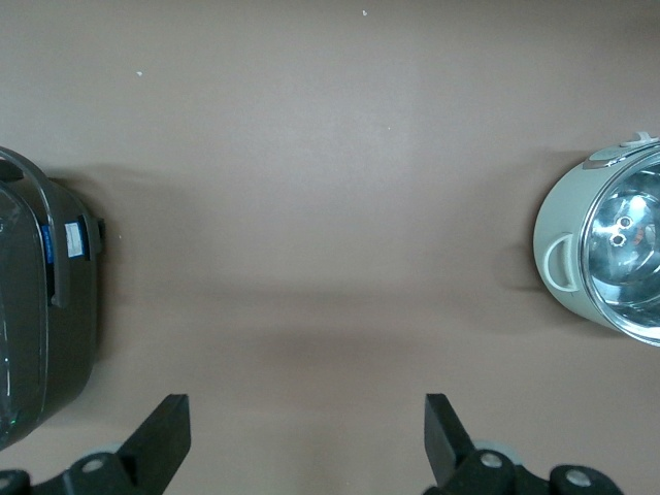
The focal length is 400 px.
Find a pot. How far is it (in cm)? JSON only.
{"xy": [607, 249], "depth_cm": 55.6}
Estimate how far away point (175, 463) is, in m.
0.137
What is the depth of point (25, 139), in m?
0.596
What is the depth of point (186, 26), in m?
0.571
